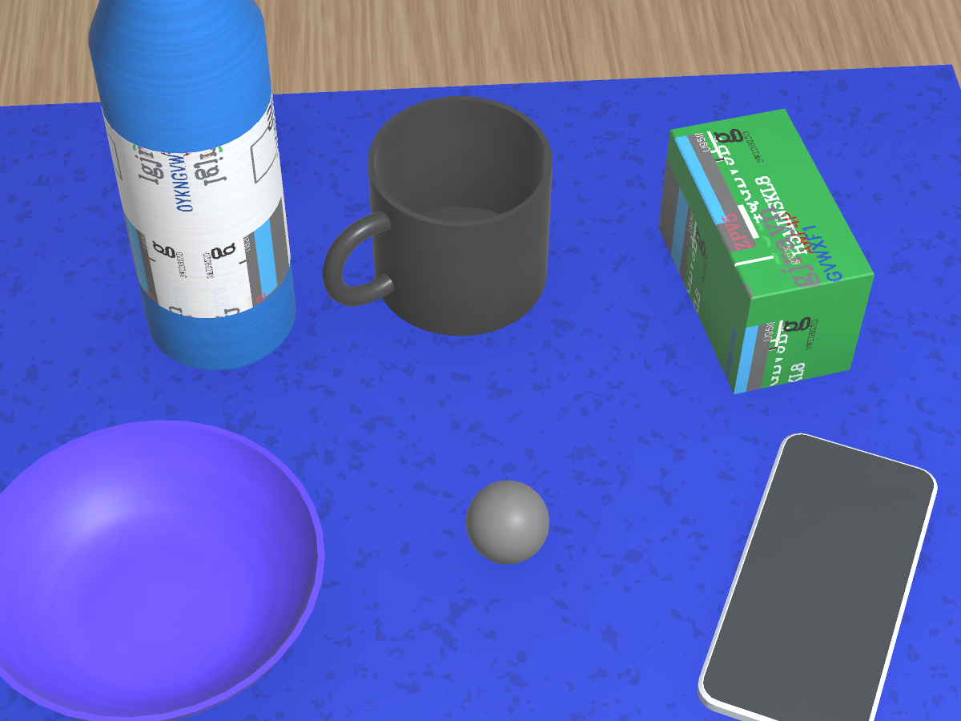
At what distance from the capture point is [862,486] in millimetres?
855

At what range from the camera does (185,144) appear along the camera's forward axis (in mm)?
788

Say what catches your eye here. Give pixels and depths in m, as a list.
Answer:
- mug (455, 183): 0.961 m
- ball (507, 522): 0.809 m

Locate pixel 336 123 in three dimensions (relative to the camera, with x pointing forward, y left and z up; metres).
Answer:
(1.020, 0.081, 0.133)

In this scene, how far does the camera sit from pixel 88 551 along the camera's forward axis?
2.732 ft

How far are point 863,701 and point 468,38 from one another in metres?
1.372

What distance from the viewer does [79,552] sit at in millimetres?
831

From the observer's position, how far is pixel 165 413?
35.04 inches

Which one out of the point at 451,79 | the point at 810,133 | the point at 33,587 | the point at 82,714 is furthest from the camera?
the point at 451,79

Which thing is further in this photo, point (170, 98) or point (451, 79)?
point (451, 79)

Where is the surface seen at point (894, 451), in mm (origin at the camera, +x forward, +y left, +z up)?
(878, -200, -44)

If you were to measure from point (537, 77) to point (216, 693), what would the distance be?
1.326 m

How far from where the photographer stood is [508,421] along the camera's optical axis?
0.888 meters

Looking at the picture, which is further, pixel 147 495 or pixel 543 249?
pixel 543 249

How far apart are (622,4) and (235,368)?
1278mm

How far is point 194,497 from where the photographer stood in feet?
2.768

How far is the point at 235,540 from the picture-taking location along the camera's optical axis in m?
0.835

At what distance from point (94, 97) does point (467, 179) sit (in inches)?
44.08
